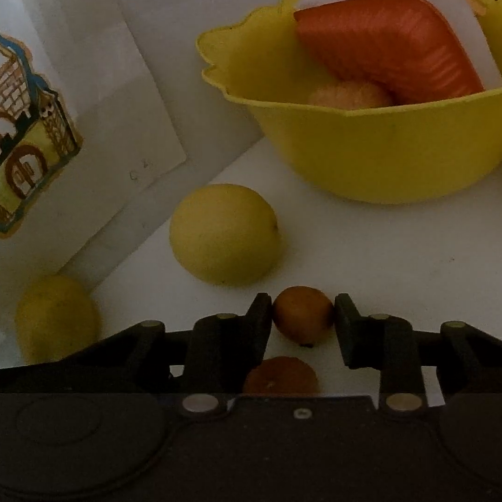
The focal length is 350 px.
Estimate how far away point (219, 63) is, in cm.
18.5
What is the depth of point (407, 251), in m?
0.185
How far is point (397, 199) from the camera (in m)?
0.186
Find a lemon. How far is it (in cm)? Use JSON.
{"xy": [225, 237], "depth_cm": 16.5}
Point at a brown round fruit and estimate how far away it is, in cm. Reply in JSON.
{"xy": [284, 375], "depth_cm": 13.6}
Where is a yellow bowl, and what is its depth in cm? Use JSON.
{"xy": [408, 153], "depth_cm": 14.0}
